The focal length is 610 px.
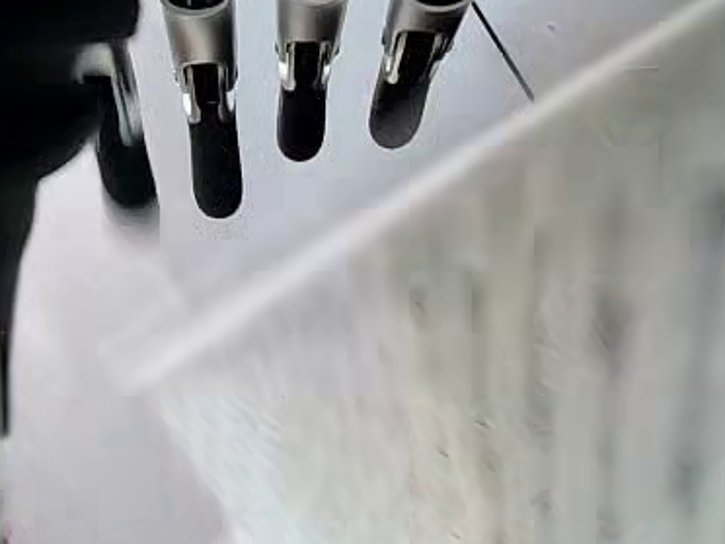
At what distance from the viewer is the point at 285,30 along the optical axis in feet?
0.536

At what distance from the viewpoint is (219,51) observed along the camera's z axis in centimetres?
15.3

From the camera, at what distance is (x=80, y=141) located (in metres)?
0.062

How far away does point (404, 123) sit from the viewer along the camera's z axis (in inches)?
6.85

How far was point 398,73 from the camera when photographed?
0.500 ft

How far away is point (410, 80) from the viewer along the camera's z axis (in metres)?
0.155

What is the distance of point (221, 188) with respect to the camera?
185 millimetres

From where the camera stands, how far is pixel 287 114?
7.12 inches
